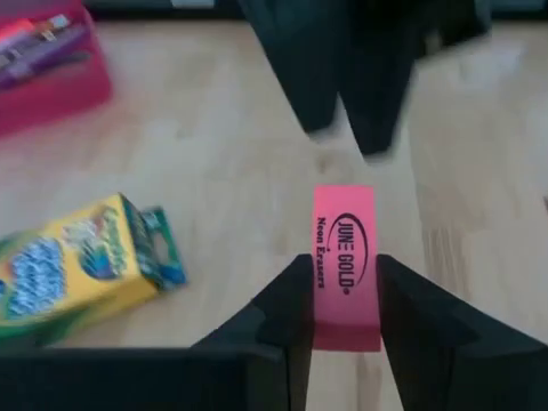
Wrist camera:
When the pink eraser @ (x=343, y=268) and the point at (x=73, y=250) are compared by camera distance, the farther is the point at (x=73, y=250).
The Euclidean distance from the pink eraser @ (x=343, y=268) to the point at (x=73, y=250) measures 202 mm.
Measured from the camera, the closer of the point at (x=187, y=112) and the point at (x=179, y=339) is the point at (x=179, y=339).
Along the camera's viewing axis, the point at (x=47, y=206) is 304 mm out.
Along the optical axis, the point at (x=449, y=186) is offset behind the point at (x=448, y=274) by 41 mm.
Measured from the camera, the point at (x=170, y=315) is 238 mm away.
